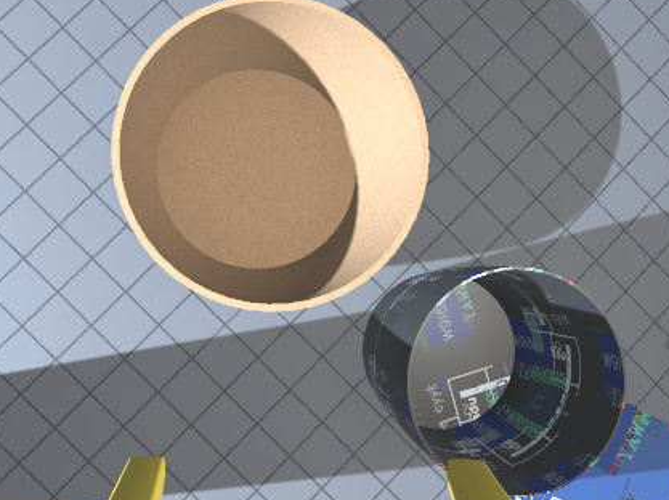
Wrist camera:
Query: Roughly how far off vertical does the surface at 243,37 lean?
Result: approx. 11 degrees
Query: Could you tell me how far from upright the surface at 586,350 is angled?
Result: approx. 1 degree
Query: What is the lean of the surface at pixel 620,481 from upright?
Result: approx. 90 degrees
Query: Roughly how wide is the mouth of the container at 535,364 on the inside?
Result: approx. 12.4 cm
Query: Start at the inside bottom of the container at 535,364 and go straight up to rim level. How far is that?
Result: approx. 13.0 cm
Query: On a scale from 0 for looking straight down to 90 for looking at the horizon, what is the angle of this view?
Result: approx. 11 degrees
